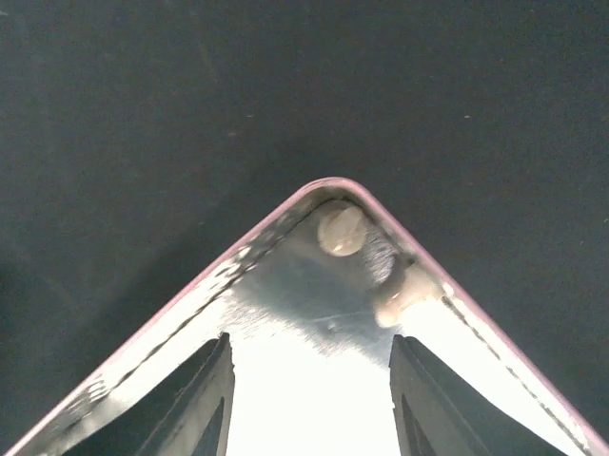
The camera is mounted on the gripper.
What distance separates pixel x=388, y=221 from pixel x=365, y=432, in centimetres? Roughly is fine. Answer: approx. 8 centimetres
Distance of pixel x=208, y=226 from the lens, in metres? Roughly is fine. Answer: approx. 0.16 metres
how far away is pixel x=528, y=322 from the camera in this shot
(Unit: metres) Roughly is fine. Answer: approx. 0.14 metres
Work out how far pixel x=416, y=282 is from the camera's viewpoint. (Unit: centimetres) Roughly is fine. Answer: approx. 14 centimetres
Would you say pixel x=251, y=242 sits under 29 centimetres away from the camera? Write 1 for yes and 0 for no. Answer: 1
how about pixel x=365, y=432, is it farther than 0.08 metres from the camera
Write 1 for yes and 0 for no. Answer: 1
